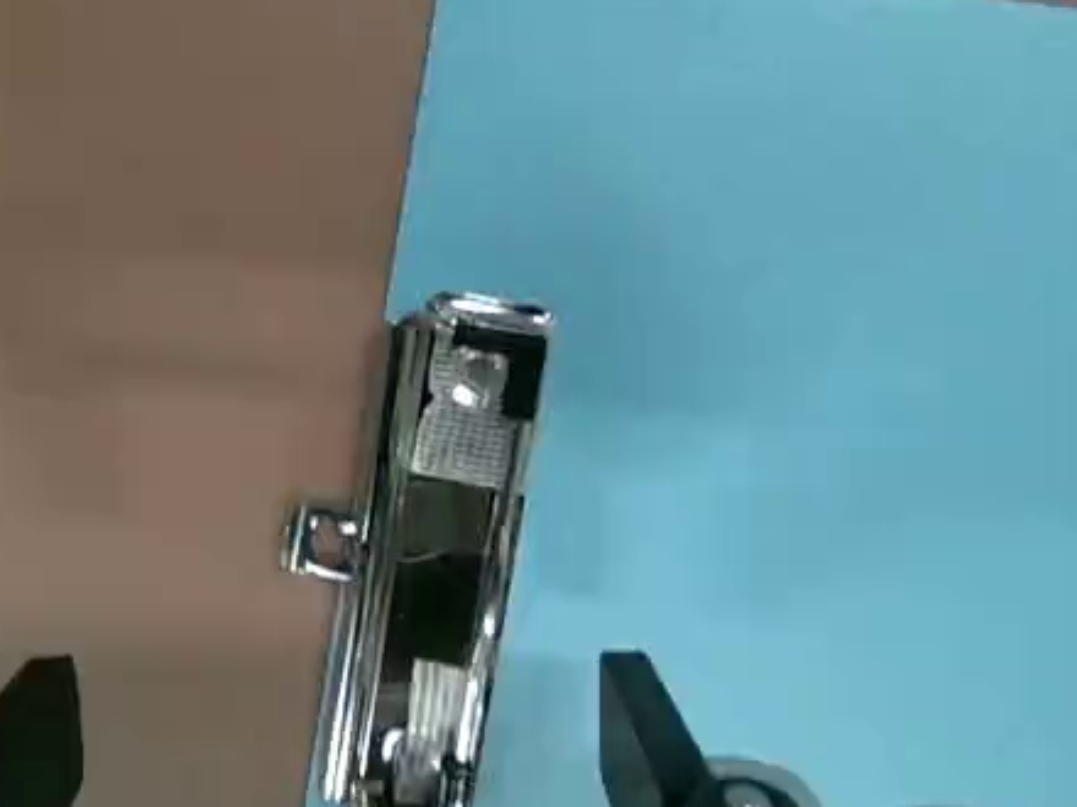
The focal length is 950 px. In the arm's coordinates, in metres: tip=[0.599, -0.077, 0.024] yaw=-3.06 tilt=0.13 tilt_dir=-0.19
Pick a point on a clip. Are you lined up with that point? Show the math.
Clip: pixel (439, 563)
Spot straight below the gripper: (359, 637)
Offset right in the image ≈ 0.014 m
Offset up in the image ≈ 0.014 m
Image right, in the arm's axes = (cos(yaw), sin(yaw)) = (cos(-3.06), sin(-3.06)) = (-0.997, -0.082)
Image up, in the arm's axes = (-sin(yaw), cos(yaw)) = (0.082, -0.997)
Move = offset right × image right + offset up × image up = 0.014 × (-0.997, -0.082) + 0.014 × (0.082, -0.997) = (-0.013, -0.015) m
New position = tip + move = (0.599, -0.077) + (-0.013, -0.015) = (0.586, -0.092) m
Distance to move = √((-0.013)² + (-0.015)²) = 0.01985 m
Lined up (within 0.02 m)? 0.01985 < 0.02, so yes
